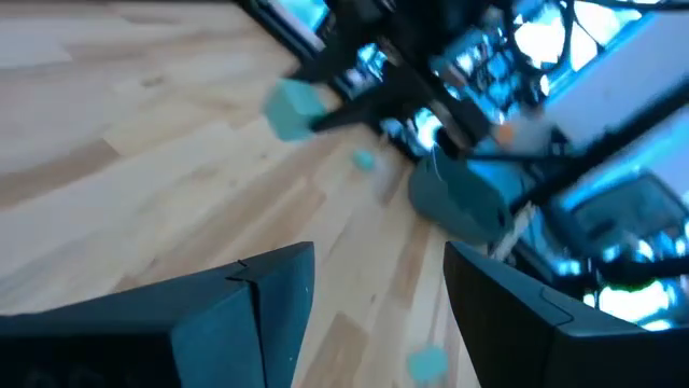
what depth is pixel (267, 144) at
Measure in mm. Maybe 492 mm.
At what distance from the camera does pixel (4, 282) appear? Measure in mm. Roughly 231 mm from the viewpoint.
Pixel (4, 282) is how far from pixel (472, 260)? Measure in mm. I get 300 mm.
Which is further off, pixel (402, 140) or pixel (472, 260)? My answer is pixel (402, 140).
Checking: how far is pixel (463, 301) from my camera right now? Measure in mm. Estimated at 90 mm.
